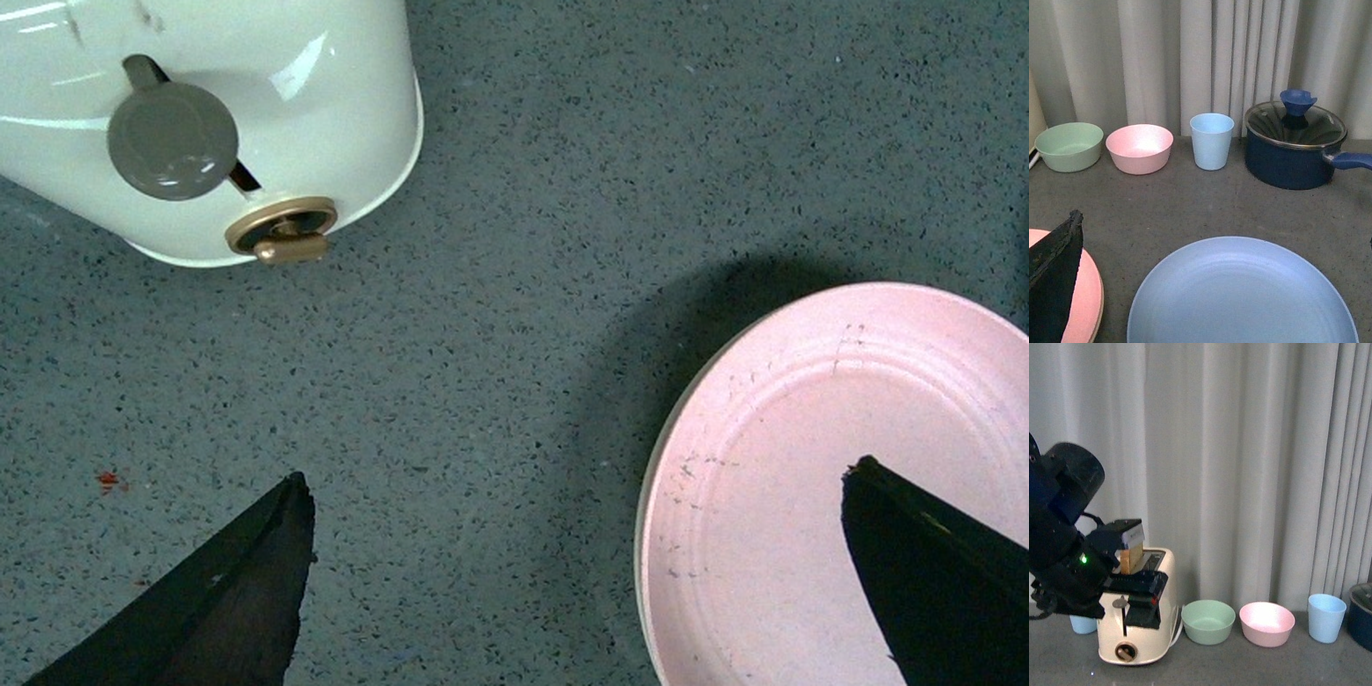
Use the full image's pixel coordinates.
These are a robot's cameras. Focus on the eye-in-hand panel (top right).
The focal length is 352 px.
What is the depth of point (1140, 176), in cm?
60.2
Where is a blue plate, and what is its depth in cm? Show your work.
Location: (1240, 298)
Opposite edges: (1135, 296), (1340, 296)
Apparent size = 1340 - 1135 = 205 px
Physical size ~ 21.6 cm
Distance = focal length * physical size / apparent size = 352 * 21.6 / 205 = 37.1 cm
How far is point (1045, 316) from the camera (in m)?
0.079
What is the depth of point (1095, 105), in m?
0.703
